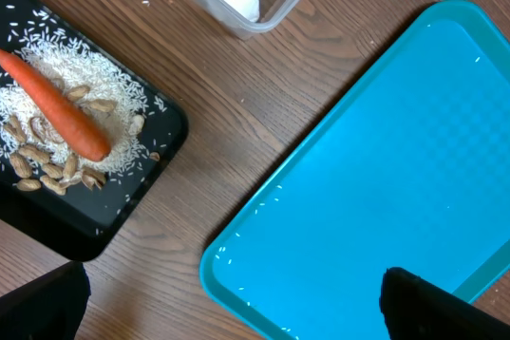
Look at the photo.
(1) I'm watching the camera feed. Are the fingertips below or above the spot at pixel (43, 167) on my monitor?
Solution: below
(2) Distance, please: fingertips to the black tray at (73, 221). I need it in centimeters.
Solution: 29.1
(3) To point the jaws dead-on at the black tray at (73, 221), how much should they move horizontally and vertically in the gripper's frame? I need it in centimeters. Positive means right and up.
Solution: (-17.3, -12.2)
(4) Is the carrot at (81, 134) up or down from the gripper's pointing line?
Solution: down
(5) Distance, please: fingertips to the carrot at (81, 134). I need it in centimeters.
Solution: 23.8
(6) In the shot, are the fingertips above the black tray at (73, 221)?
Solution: no
